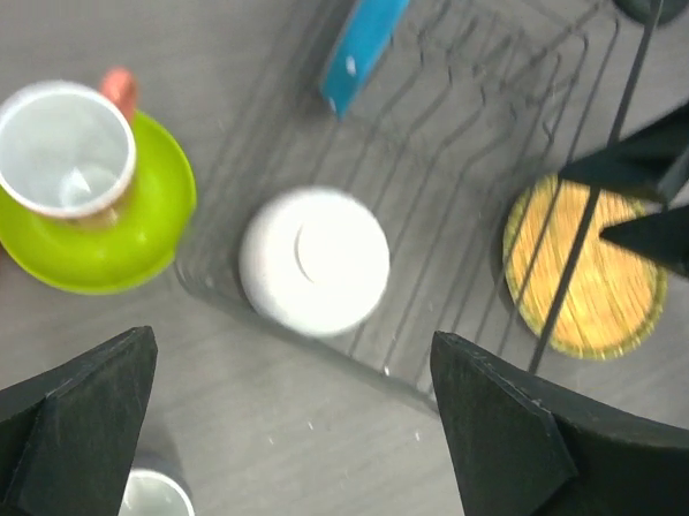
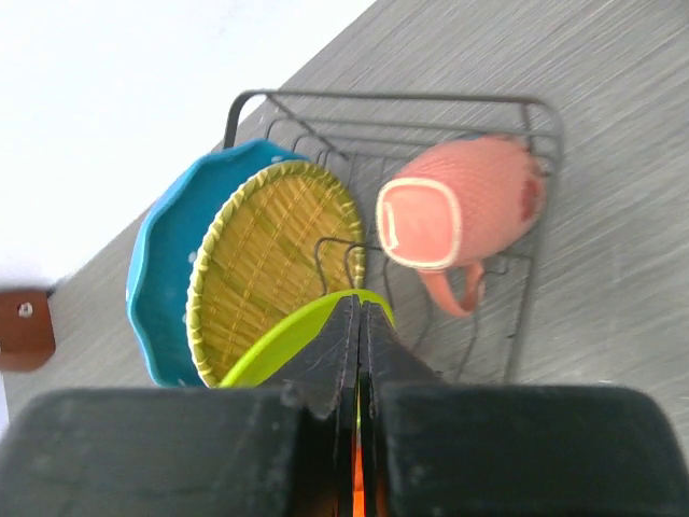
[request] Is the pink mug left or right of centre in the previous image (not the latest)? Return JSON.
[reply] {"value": "left"}
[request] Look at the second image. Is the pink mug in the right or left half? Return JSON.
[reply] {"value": "right"}
